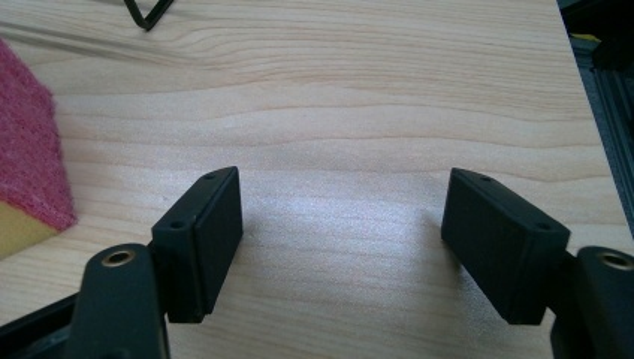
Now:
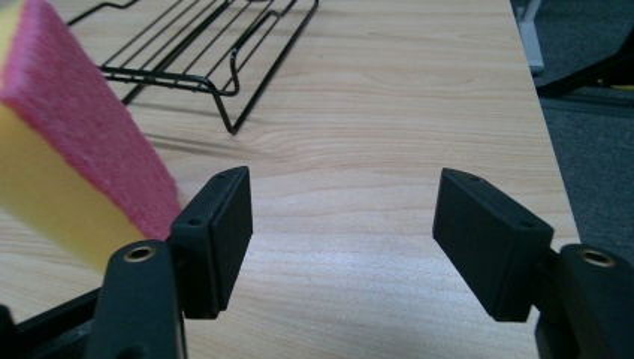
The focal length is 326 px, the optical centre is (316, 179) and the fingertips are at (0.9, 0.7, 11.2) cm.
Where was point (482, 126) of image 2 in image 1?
[488, 33]
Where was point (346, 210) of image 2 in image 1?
[306, 137]
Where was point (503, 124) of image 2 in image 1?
[515, 33]
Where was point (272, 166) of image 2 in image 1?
[203, 76]
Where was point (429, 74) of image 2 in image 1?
out of view
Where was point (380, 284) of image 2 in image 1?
[354, 242]
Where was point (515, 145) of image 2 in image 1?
[530, 59]
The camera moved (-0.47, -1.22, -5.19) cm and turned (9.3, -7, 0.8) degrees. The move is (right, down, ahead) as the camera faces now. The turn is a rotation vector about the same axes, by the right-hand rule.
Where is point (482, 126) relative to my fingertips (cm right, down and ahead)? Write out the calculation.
Match in image 1: (488, 33)
Lens distortion: small
Without the rotation = (488, 33) rotated by (-9.3, 7, -0.8) degrees = (528, 82)
Shift in x = 528 - 482 = 46 px
Pixels from centre = 528 - 316 = 212 px
Depth = (focal length * move right - pixels from centre * move ahead) / shift = (326 * (-0.47) - 212 * (-5.19)) / 46 = (-153.22 - (-1100.28)) / 46 = 947.06 / 46 = 20.6 cm
Right of the camera = (x - centre x) * depth / focal length = (482 - 316) * 20.6 / 326 = 10.5 cm
Down from the camera = (y - centre y) * depth / focal length = (126 - 179) * 20.6 / 326 = -3.3 cm
From the fingertips = (right, down, depth) - fingertips = (10.5, -3.3, 20.6) - (0.9, 0.7, 11.2) = (9.6, -4.0, 9.4) cm
Would closing now pinch that exact spot? no
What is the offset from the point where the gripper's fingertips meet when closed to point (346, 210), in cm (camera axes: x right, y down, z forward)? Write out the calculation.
Match in image 1: (306, 137)
Lens distortion: small
Without the rotation = (306, 137) rotated by (-9.3, 7, -0.8) degrees = (346, 190)
Shift in y = 190 - 210 = -20 px
Pixels from centre = 190 - 179 = 11 px
Depth = (focal length * move down - pixels from centre * move ahead) / shift = (326 * (-1.22) - 11 * (-5.19)) / (-20) = (-397.72 - (-57.09)) / (-20) = -340.63 / (-20) = 17.0 cm
Right of the camera = (x - centre x) * depth / focal length = (346 - 316) * 17.0 / 326 = 1.6 cm
Down from the camera = (y - centre y) * depth / focal length = (210 - 179) * 17.0 / 326 = 1.6 cm
From the fingertips = (right, down, depth) - fingertips = (1.6, 1.6, 17.0) - (0.9, 0.7, 11.2) = (0.7, 0.9, 5.8) cm
Would closing now pinch that exact spot? no
